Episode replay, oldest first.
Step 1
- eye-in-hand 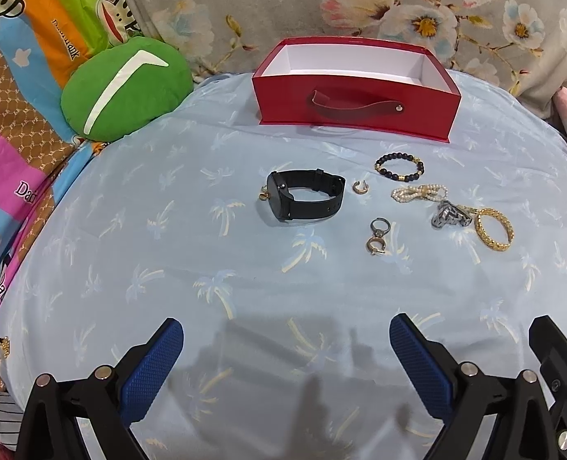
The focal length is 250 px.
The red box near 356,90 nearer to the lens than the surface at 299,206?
No.
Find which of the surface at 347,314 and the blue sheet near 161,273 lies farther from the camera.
blue sheet near 161,273
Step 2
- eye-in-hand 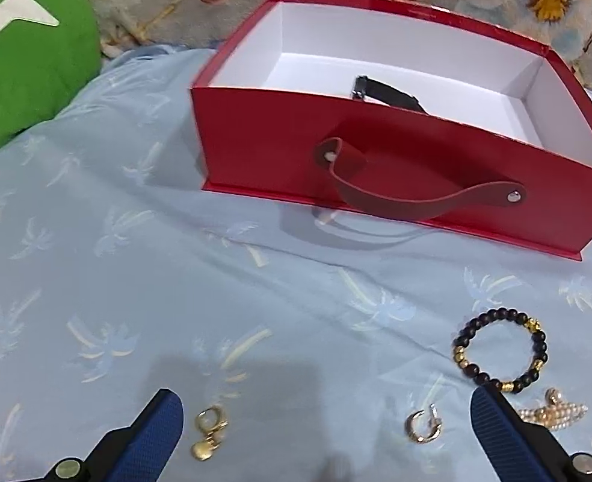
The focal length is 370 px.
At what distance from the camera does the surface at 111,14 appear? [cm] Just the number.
43.3
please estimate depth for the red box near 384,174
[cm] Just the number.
24.2
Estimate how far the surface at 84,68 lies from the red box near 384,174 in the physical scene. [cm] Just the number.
46.4
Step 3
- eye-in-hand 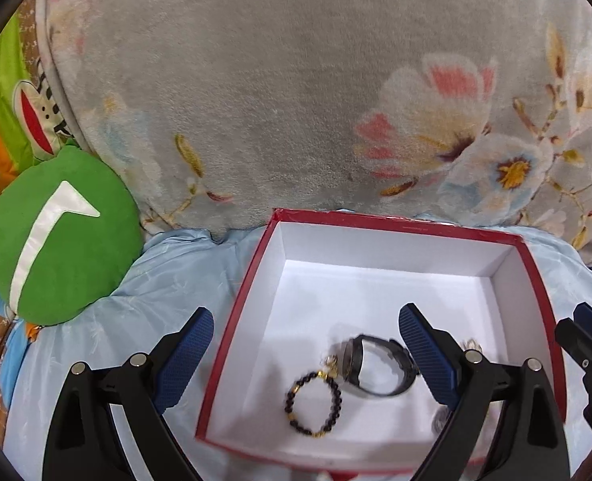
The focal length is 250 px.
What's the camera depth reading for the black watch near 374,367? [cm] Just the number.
22.7
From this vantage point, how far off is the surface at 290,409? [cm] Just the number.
20.1
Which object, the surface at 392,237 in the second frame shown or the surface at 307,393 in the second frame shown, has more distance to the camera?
surface at 392,237 in the second frame shown
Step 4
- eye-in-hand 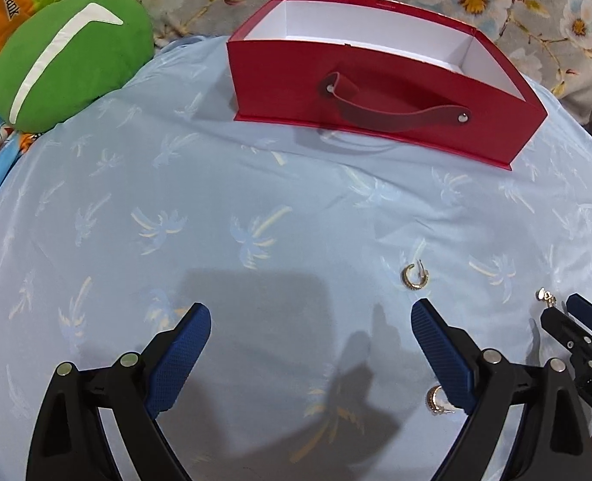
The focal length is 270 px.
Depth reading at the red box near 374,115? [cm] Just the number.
19.0
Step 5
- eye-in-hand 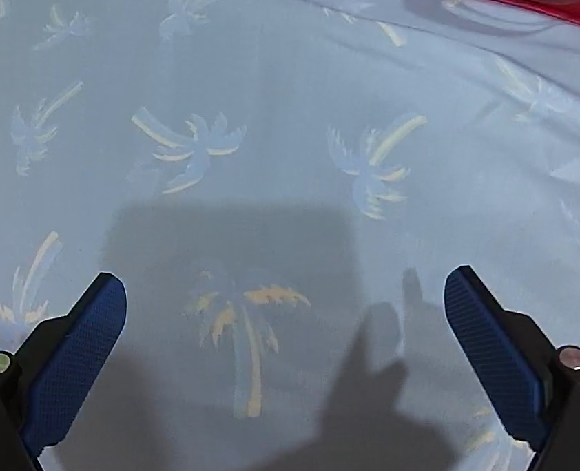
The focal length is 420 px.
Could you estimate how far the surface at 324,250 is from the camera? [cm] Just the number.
15.4
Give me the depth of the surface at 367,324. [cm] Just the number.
14.3
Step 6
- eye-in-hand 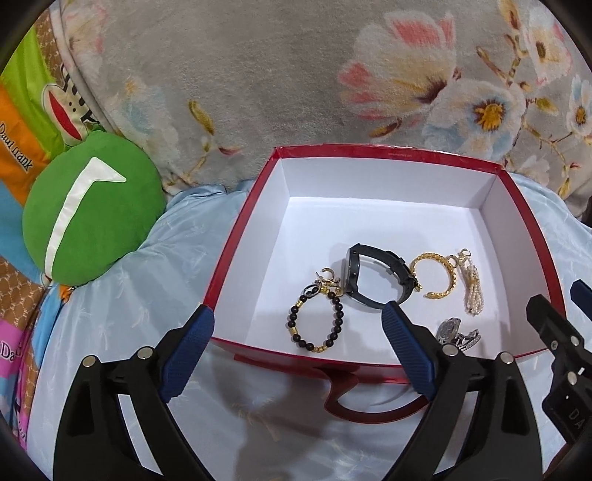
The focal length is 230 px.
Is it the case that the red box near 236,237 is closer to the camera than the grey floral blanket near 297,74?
Yes.
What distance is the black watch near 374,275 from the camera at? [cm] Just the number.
24.5
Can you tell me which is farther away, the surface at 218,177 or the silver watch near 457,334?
surface at 218,177
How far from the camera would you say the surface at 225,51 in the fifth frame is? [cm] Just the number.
19.2
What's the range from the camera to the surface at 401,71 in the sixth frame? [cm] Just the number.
21.9
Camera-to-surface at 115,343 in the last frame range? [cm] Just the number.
22.0
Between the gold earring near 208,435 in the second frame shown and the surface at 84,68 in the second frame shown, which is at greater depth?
surface at 84,68 in the second frame shown
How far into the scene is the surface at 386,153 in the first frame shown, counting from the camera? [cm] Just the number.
32.3
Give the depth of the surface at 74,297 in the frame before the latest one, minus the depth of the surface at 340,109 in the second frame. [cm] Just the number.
-6.5
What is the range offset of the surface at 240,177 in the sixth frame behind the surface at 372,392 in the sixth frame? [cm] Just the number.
24.3
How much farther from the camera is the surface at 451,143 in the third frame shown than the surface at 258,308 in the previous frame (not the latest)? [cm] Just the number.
10.1
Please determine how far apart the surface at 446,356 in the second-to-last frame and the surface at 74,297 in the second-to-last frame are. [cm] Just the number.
13.6
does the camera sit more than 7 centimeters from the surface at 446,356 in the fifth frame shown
Yes.
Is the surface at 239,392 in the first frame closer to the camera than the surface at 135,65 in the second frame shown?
Yes.
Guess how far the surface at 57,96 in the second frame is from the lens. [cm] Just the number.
41.0
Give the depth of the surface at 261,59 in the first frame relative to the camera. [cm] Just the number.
56.1
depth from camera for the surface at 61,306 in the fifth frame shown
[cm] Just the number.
14.5
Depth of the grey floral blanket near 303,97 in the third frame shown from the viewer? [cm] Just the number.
23.3
